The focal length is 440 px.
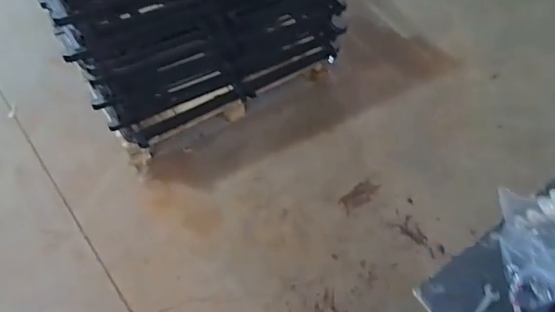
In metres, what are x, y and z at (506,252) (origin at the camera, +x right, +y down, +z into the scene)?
(0.471, 0.198, 0.858)

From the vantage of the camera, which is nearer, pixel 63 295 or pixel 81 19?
pixel 81 19

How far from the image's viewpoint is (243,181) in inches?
69.24

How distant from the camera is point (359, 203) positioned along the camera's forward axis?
186.4 centimetres

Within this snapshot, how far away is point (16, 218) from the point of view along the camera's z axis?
1783 mm

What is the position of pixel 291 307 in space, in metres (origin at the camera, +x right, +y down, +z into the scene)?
(0.051, 0.546, 1.547)

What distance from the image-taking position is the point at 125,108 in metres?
1.708

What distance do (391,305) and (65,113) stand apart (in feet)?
5.023

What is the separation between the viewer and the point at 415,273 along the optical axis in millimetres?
1558

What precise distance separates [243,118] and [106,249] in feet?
2.548

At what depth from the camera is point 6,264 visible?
66.05 inches

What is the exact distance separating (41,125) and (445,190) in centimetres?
170.6

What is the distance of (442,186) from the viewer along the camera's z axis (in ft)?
5.570

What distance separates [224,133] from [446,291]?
1346 mm

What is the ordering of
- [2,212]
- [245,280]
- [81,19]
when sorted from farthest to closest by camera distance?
[2,212] > [245,280] > [81,19]

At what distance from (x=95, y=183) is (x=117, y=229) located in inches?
8.82

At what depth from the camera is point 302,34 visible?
2.087 metres

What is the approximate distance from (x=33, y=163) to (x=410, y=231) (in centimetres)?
157.5

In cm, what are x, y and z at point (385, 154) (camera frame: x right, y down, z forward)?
(45.3, -0.7, 181.0)

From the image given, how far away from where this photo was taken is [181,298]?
1.581 metres

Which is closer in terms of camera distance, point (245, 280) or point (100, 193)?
point (245, 280)

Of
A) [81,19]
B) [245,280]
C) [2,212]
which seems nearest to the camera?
[81,19]

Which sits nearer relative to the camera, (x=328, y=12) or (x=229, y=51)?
(x=229, y=51)
